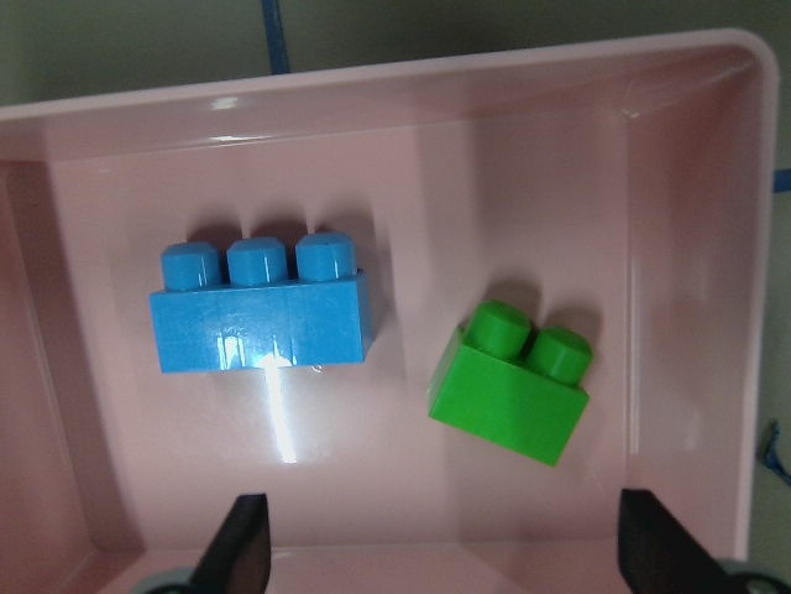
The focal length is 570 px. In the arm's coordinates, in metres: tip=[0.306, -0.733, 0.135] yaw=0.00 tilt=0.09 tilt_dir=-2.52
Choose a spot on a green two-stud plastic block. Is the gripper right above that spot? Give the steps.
Green two-stud plastic block: pixel (507, 389)
Where the gripper would land: (443, 393)
Offset right in the picture ≈ 0.029 m
Offset up in the picture ≈ 0.002 m
Picture right, in the arm's axes = (cos(yaw), sin(yaw)) = (cos(0.00), sin(0.00)) = (1.000, 0.000)
Picture up, in the arm's axes = (-sin(yaw), cos(yaw)) = (0.000, 1.000)
Move = offset right * picture right + offset up * picture up = 0.029 * (1.000, 0.000) + 0.002 * (0.000, 1.000) = (0.029, 0.002) m
Target = tip + move = (0.306, -0.733) + (0.029, 0.002) = (0.335, -0.731) m
Length of the move = sqrt(0.029^2 + 0.002^2) = 0.029 m
Lined up (within 0.02 m)? 0.029 >= 0.02, so no
